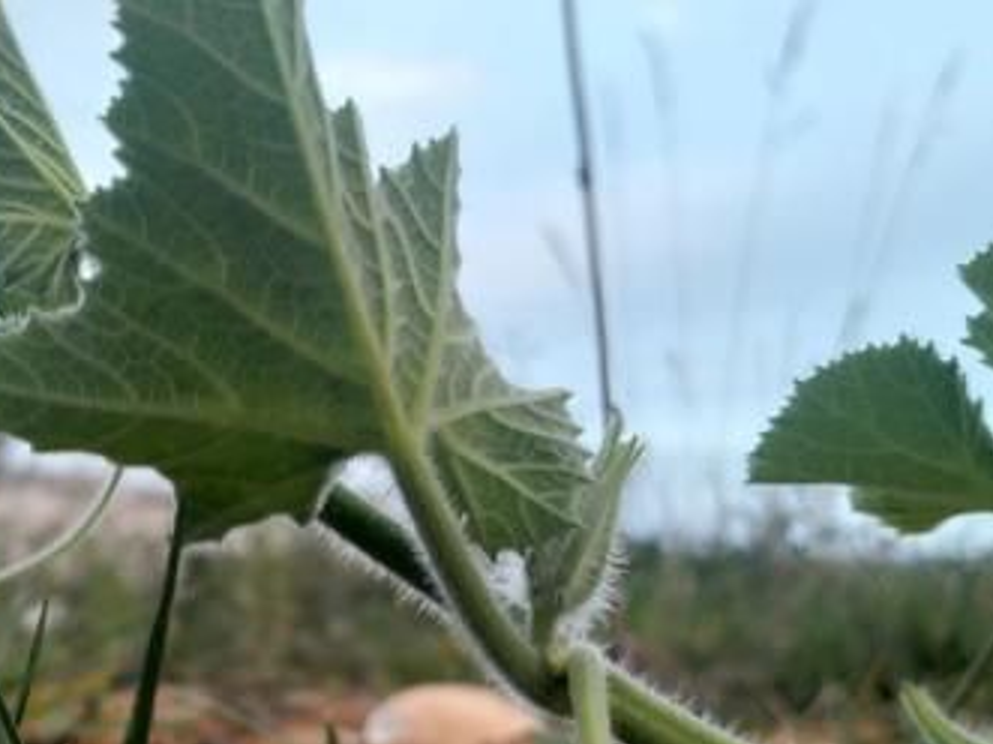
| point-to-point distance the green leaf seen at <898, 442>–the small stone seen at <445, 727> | 37.2 cm. |
